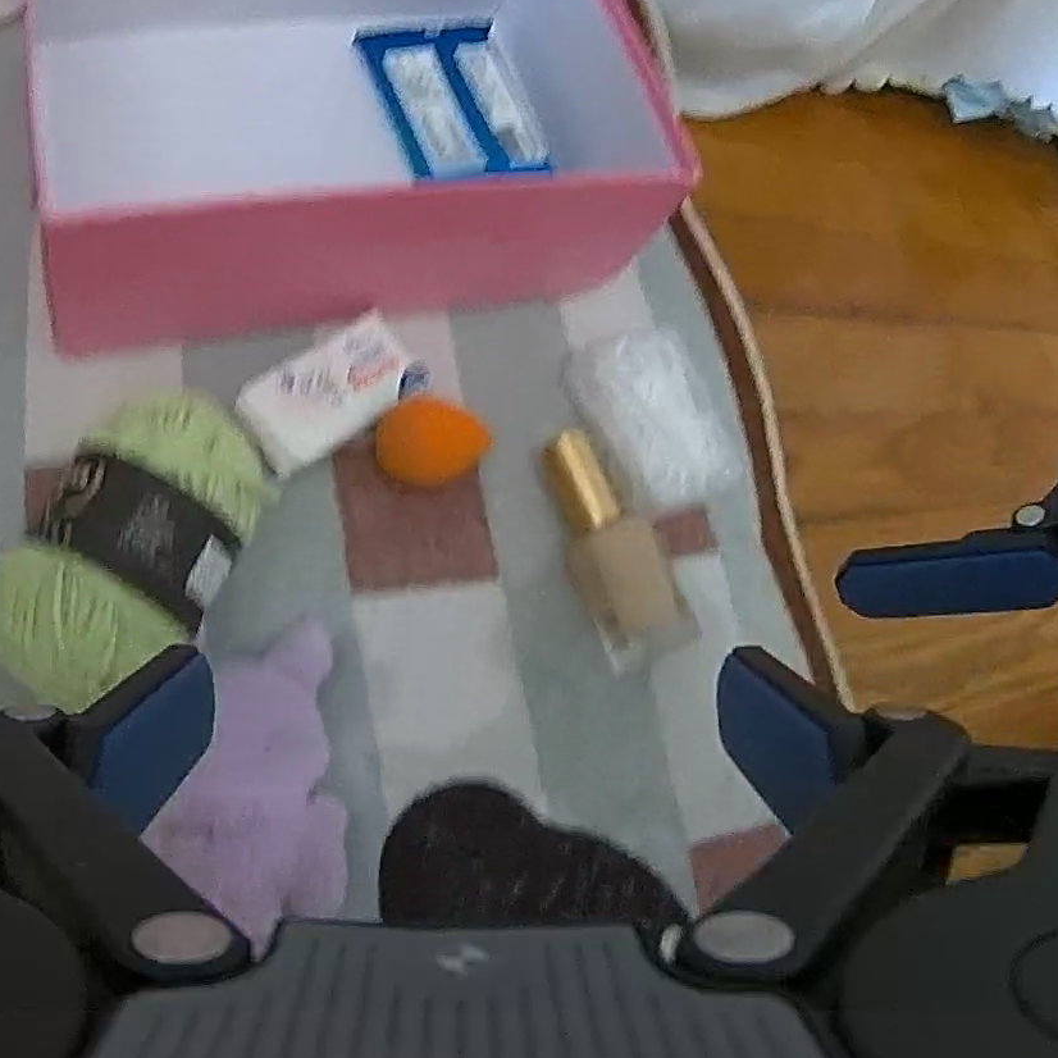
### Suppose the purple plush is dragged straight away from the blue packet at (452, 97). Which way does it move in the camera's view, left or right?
left

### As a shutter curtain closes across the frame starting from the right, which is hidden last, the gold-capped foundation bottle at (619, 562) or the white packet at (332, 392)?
the white packet

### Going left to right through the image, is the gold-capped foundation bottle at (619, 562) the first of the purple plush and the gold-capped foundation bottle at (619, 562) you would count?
no

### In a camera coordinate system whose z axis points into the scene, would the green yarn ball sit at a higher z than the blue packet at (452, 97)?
no

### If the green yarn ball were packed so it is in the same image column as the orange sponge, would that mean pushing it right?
yes

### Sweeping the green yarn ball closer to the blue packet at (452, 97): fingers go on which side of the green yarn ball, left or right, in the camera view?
left

